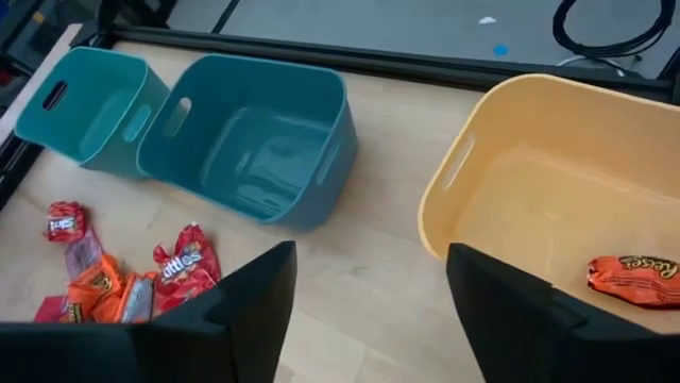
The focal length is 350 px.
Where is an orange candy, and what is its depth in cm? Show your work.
Position in the image: (635, 279)
Edge pixels: (633, 255), (633, 304)
Size in the image = 304 - 255 = 49 px
Actual size ≈ 3.0 cm
Distance = focal length · actual size / size in the image = 350 · 3.0 / 49 = 21.4 cm
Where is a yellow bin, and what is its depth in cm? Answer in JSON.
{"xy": [468, 159], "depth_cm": 25.4}
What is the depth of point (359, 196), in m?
0.331
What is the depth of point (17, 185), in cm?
54.3
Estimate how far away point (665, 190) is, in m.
0.240
